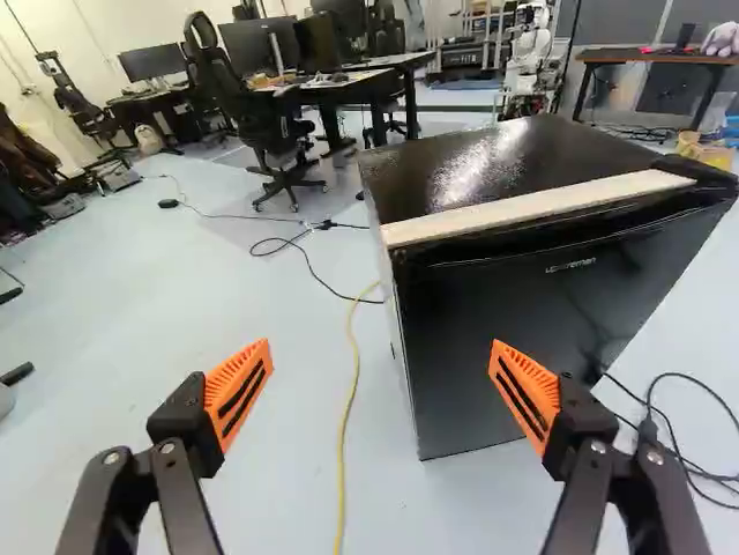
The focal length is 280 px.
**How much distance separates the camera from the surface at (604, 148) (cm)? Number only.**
46.0

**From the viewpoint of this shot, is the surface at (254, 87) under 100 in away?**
yes

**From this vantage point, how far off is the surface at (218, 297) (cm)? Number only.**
152.4

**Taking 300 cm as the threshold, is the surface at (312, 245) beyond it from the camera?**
no

